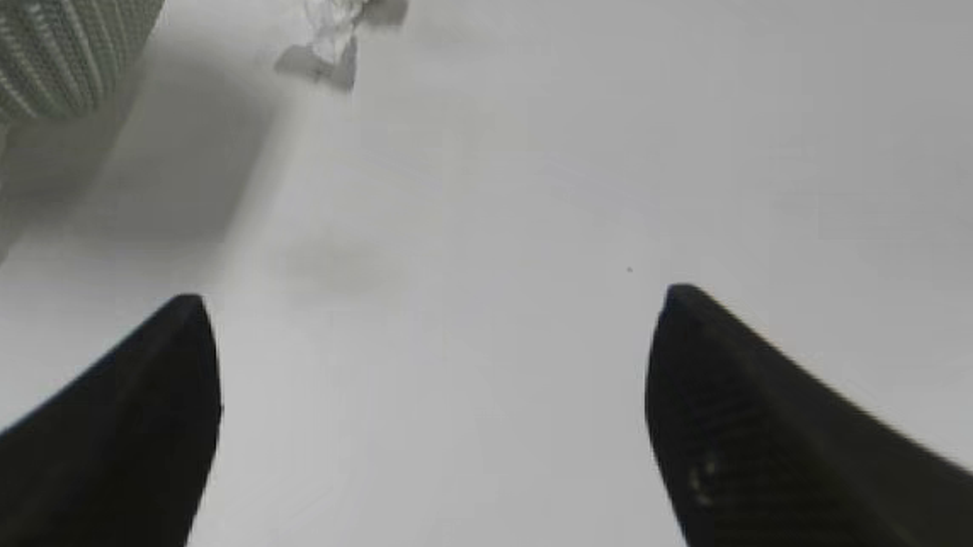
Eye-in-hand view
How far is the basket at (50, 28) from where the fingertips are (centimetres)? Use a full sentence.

From the fingertips, the distance to the basket at (50, 28) comes to 23 cm.

